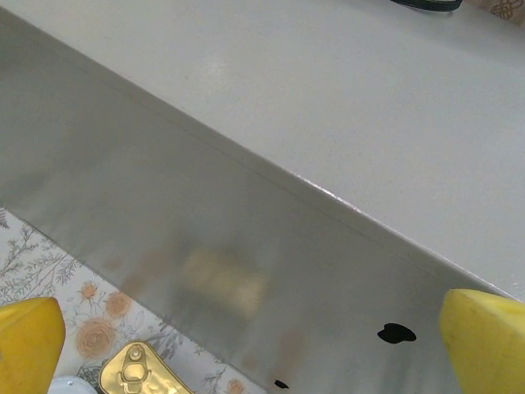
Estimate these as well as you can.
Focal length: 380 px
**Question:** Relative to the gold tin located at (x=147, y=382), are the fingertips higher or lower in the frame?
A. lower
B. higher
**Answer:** B

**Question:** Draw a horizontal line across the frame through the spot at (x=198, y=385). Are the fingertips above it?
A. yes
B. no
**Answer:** A

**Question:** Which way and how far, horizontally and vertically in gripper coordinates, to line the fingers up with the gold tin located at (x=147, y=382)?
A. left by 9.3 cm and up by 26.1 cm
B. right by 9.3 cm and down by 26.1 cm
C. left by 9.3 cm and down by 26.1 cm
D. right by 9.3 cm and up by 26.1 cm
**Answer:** C

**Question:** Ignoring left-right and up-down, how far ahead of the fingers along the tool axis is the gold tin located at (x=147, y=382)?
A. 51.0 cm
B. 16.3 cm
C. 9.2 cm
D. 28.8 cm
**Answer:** B

